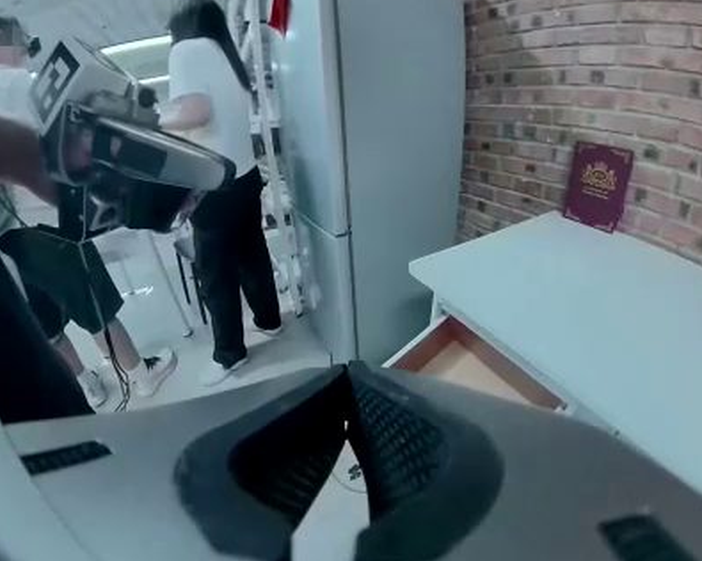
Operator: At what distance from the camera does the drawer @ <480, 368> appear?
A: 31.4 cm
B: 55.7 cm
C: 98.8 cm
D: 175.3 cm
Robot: B
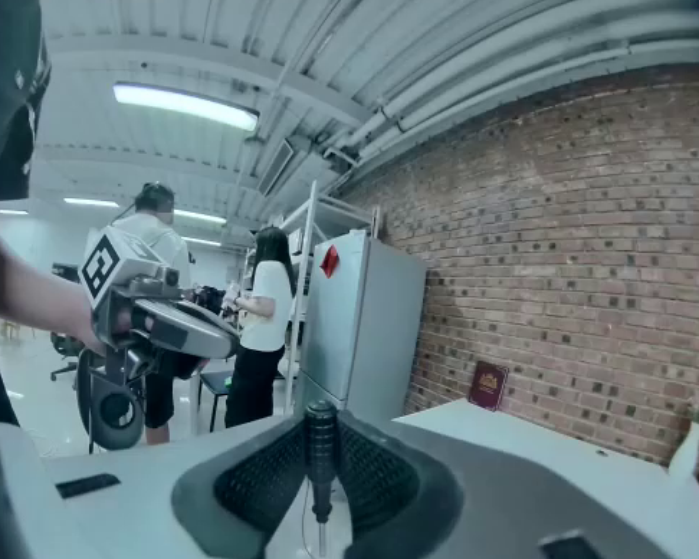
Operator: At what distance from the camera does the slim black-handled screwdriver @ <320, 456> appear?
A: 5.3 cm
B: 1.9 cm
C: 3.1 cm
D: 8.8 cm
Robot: D
